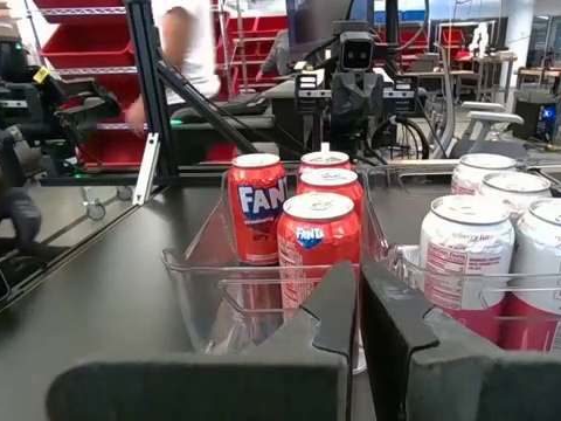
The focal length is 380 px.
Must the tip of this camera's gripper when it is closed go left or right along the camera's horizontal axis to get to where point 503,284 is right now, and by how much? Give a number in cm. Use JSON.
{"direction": "right", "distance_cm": 13.7}

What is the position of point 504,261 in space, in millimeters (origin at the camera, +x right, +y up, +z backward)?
(158, -36, -252)

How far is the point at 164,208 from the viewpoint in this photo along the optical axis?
0.652 meters

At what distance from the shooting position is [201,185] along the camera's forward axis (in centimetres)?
75.9

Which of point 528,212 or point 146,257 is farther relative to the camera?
point 146,257

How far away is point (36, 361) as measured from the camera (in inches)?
13.06

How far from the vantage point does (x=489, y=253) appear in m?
0.250

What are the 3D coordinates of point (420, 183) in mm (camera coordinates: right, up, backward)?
(256, 50, -670)

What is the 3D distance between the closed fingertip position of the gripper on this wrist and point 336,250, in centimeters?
16.1

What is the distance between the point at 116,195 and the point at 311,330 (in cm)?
72.3

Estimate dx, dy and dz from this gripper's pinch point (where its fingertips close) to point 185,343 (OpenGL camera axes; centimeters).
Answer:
(-10.2, -9.6, -22.8)

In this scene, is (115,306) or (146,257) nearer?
(115,306)

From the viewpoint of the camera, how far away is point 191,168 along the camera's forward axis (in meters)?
0.805

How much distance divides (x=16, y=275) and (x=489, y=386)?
52.0cm

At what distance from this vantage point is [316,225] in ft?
0.877

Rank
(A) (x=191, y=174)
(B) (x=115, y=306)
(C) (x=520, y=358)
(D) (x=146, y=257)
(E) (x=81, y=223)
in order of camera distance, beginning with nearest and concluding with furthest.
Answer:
(C) (x=520, y=358), (B) (x=115, y=306), (D) (x=146, y=257), (E) (x=81, y=223), (A) (x=191, y=174)

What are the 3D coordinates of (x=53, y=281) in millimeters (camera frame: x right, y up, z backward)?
(-257, -81, -454)

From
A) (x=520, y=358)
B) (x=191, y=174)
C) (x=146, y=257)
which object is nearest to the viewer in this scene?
(x=520, y=358)

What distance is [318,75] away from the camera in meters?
0.551

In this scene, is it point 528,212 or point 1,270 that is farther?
point 1,270

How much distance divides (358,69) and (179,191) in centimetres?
39.6

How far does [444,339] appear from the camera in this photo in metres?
0.059

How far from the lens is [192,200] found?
67.9 cm

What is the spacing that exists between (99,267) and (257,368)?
1.607 feet

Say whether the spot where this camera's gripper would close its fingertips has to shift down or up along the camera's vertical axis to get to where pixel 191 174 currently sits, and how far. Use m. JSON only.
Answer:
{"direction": "up", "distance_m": 0.090}

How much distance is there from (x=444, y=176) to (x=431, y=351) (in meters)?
0.696

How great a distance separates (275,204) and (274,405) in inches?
12.61
